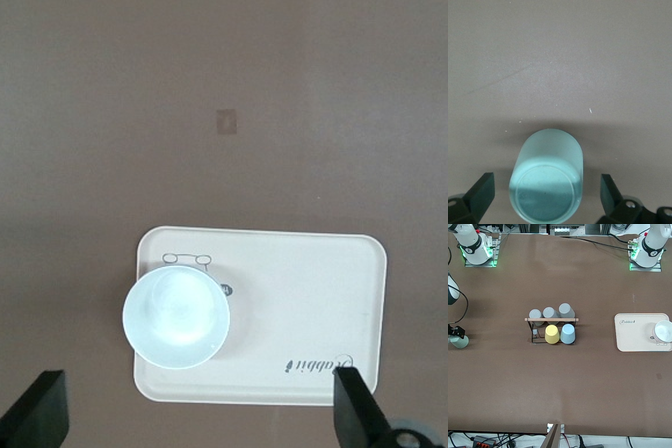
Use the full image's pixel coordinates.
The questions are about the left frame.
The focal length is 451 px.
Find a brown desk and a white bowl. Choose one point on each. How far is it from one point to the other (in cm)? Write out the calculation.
Brown desk: pixel (227, 63), depth ~ 53.8 cm
White bowl: pixel (175, 314), depth ~ 54.2 cm
Difference across the image ~ 30.9 cm
Depth difference = 54.2 - 53.8 = 0.4 cm
Total distance = sqrt(difference across the image**2 + depth difference**2) = sqrt(30.9**2 + 0.4**2) = 30.9 cm
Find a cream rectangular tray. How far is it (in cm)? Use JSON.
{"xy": [320, 306], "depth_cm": 56.3}
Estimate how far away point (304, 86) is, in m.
0.543
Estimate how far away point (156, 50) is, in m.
0.534
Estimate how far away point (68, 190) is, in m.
0.543
